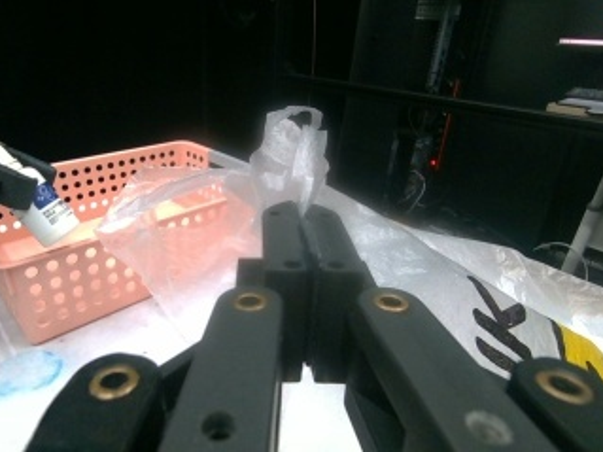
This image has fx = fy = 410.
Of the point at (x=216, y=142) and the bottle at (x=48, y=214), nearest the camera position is the bottle at (x=48, y=214).
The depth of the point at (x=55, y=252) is 29.0 centimeters.
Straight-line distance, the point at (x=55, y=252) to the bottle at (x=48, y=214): 3.9 centimeters.
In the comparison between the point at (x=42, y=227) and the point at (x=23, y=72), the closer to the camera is the point at (x=42, y=227).
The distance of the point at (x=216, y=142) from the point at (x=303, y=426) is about 141.2 centimeters.
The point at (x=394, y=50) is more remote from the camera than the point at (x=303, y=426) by 127.1 centimeters.
